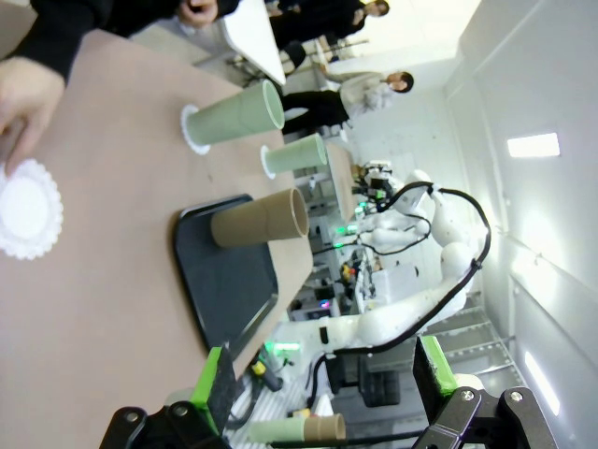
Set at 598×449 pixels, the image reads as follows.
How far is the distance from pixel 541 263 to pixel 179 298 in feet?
11.881

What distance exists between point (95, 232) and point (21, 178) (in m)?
0.114

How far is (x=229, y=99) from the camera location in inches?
21.69

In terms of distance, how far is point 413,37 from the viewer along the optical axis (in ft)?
11.925

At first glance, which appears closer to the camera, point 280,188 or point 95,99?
point 95,99

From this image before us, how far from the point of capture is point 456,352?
4.063 metres

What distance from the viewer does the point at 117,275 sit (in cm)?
36.7

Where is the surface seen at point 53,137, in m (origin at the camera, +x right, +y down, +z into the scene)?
(-0.269, -0.102, 0.297)

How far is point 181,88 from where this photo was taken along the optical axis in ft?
1.888

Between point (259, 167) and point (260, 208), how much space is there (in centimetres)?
35.8

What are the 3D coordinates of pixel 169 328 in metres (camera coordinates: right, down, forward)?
(-0.178, 0.135, 0.435)

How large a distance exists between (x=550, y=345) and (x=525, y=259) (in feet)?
3.357

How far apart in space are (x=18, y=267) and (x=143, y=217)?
8.18 inches

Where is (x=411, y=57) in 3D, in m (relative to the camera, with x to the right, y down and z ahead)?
(1.409, -2.161, 3.758)

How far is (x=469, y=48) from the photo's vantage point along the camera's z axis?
3.433 m

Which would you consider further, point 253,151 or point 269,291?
point 253,151

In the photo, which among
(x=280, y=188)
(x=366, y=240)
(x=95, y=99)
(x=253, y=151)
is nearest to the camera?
(x=95, y=99)

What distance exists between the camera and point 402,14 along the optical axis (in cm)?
344.4

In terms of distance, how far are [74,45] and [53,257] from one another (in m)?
0.210

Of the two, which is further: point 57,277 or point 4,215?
point 57,277

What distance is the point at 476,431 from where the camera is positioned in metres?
0.083

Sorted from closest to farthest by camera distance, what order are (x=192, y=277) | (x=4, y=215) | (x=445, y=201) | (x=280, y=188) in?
1. (x=4, y=215)
2. (x=192, y=277)
3. (x=280, y=188)
4. (x=445, y=201)

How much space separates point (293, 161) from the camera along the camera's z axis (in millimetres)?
905
